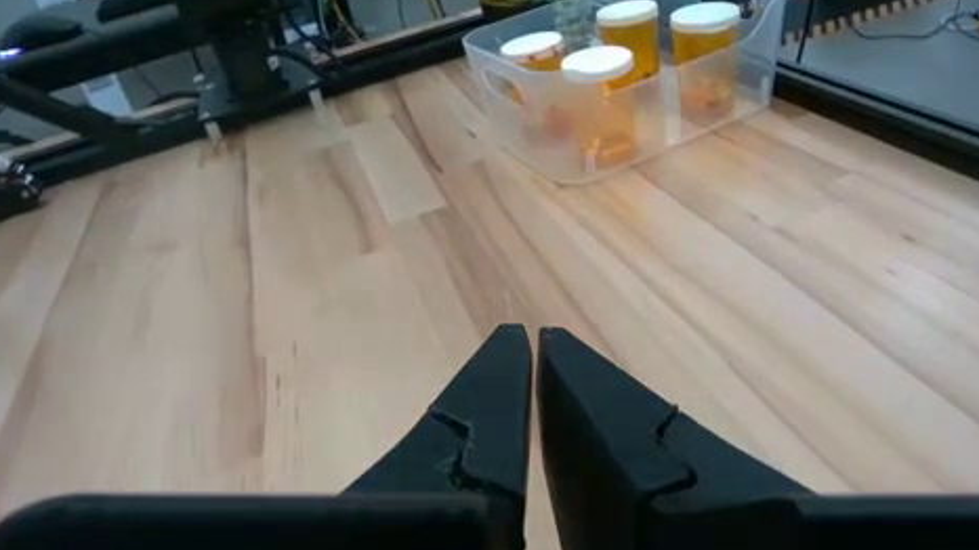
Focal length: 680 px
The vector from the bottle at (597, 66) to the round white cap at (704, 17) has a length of 3.7 inches.
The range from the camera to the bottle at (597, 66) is 16.8 inches.
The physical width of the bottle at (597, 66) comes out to 1.6 inches.
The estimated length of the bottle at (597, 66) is 3.1 inches.
